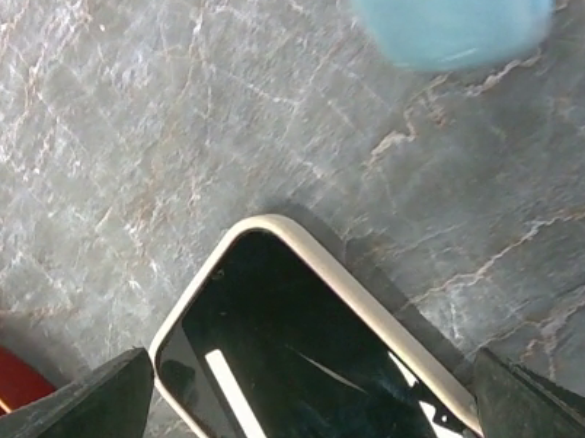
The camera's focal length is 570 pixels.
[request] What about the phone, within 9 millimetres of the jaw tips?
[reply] no
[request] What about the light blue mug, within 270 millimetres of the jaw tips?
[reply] yes
